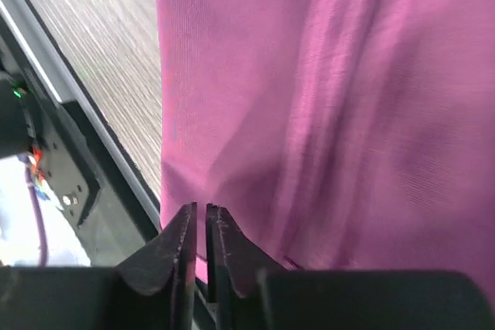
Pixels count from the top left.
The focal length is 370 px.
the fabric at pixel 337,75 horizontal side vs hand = right
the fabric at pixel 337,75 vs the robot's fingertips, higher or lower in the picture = higher
